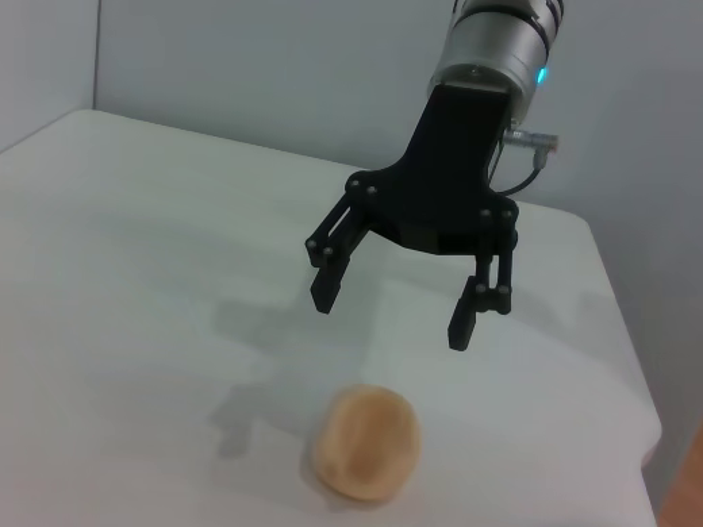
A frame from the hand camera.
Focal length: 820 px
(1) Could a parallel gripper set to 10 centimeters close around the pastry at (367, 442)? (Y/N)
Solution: Y.
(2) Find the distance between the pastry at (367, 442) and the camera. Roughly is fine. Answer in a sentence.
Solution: The camera sees the pastry at (367, 442) at a depth of 18 inches.
